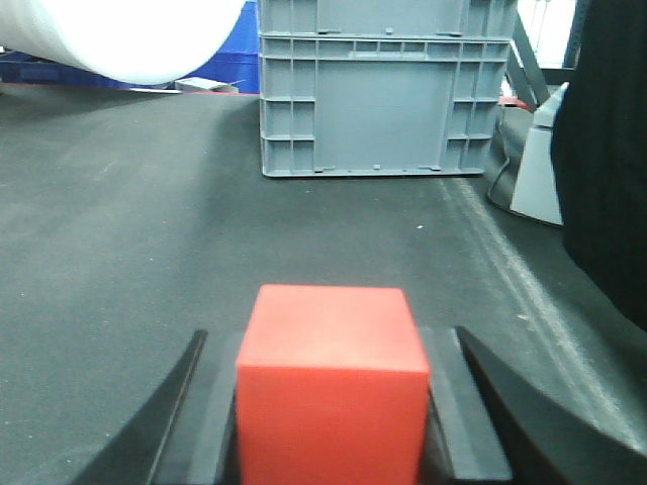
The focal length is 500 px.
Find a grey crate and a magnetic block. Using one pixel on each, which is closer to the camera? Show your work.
Grey crate: pixel (490, 19), depth ≈ 76.5 cm
Magnetic block: pixel (334, 389), depth ≈ 9.2 cm
Compare the depths: 9.2 < 76.5
Answer: magnetic block
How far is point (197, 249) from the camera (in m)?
0.629
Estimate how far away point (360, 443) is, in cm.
9.5
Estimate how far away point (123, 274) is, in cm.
57.3
